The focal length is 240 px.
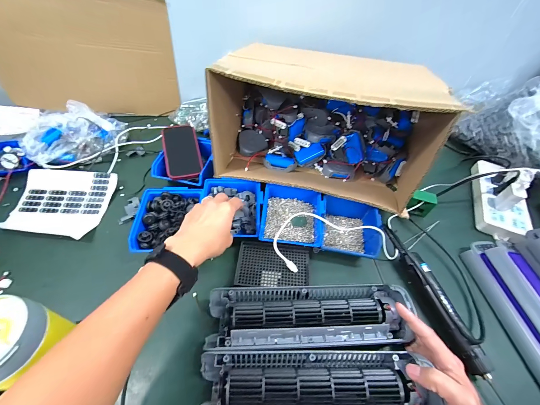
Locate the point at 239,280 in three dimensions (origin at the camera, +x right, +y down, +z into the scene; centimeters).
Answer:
(-5.6, 14.0, 44.1)

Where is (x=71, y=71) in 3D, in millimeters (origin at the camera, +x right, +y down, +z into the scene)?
(-549, -362, 676)

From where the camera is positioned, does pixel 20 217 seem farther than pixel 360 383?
Yes

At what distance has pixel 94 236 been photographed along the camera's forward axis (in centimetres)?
49.4

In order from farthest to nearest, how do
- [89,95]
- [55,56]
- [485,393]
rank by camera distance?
[89,95] > [55,56] > [485,393]

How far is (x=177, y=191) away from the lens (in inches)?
19.56

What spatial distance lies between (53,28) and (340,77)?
702mm

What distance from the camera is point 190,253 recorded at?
310mm

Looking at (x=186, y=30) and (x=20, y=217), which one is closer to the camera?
(x=20, y=217)

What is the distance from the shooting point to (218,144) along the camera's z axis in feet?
1.616

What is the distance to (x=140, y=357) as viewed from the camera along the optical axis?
0.372 metres

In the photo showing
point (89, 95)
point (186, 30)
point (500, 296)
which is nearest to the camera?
point (500, 296)

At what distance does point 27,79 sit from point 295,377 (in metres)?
0.952

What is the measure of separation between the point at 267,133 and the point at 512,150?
2.113 feet

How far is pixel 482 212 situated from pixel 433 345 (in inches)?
16.06

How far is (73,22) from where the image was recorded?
1.960 feet

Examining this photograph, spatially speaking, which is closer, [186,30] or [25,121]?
[25,121]

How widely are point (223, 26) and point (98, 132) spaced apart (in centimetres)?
71.1

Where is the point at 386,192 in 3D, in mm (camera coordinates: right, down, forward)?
(271, -24, 568)

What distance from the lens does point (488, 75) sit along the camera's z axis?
4.377ft

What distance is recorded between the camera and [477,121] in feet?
2.349

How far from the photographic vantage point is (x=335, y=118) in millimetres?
619

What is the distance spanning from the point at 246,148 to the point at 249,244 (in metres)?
0.267
